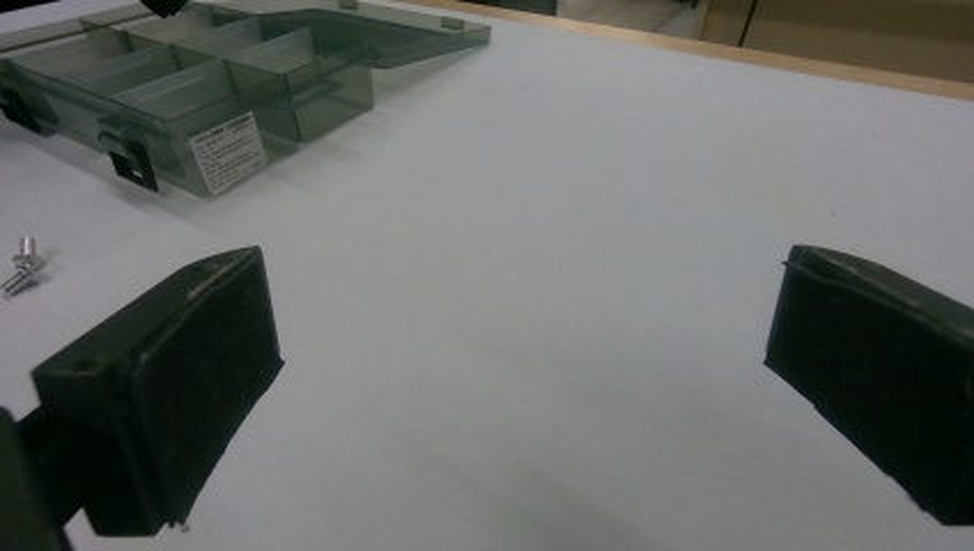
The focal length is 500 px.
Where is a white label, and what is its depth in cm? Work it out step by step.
Pixel: (228, 145)
Edge pixels: (201, 166), (259, 140)
Span in the image = √((259 − 201)² + (166 − 140)²) = 64 px
Physical span ≈ 3.1 cm
Depth = focal length × physical span ÷ span in the image = 500 × 3.1 ÷ 64 = 24.2 cm
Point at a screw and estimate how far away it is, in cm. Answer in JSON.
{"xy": [28, 262], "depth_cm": 20.5}
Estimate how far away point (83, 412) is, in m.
0.052
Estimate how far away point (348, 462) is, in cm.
14.4
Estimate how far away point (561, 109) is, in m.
0.316
